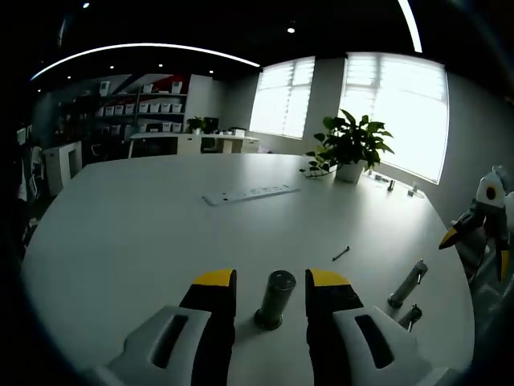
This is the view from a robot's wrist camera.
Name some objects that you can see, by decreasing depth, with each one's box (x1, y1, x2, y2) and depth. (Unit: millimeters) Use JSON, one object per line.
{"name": "white storage bin", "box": [173, 123, 182, 133], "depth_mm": 4175}
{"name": "white storage bin", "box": [161, 103, 171, 113], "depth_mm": 3751}
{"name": "white storage bin", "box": [172, 81, 182, 94], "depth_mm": 3690}
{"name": "white storage bin", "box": [139, 102, 149, 113], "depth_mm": 3294}
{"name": "green potted plant", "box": [186, 117, 206, 134], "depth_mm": 2788}
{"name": "white desk", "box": [128, 132, 259, 158], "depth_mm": 2453}
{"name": "green potted plant", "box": [300, 109, 394, 183], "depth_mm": 706}
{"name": "white power strip", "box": [203, 184, 300, 206], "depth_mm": 359}
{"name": "metal cylinder", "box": [254, 270, 296, 330], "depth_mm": 104}

